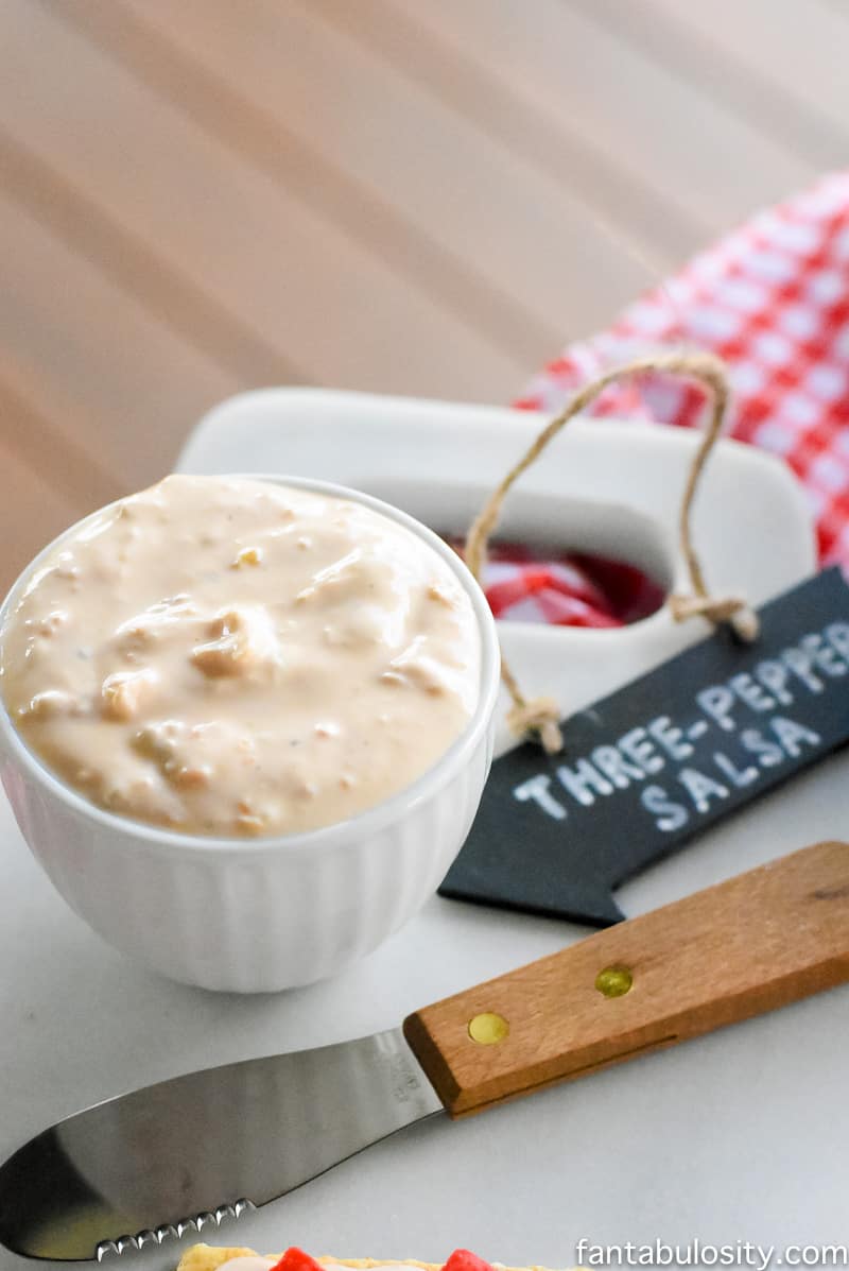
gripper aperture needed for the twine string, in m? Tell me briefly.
Just about 0.06 meters.
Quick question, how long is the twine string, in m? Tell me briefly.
It's 0.09 meters long.
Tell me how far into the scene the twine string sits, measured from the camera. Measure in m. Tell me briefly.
Close to 0.50 meters.
